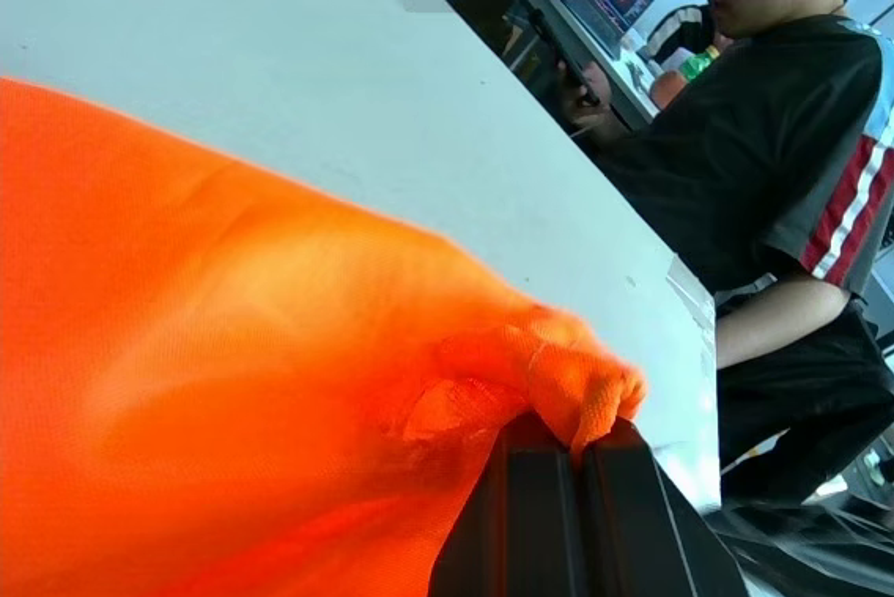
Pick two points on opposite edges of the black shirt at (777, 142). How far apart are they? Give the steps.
Real size ≈ 35.3 cm
Edge pixels: (713, 65), (873, 256)
Size in pixels = √((873 - 713)² + (256 - 65)²) = 249 px
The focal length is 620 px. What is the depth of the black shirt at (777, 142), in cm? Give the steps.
Distance from the camera = focal length · real size / size in pixels = 620 · 35.3 / 249 = 87.9 cm
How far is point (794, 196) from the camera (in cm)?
78.2
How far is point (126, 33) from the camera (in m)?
0.228
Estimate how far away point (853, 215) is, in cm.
76.7
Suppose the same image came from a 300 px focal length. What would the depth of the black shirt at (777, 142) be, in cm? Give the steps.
Distance from the camera = focal length · real size / size in pixels = 300 · 35.3 / 249 = 42.5 cm
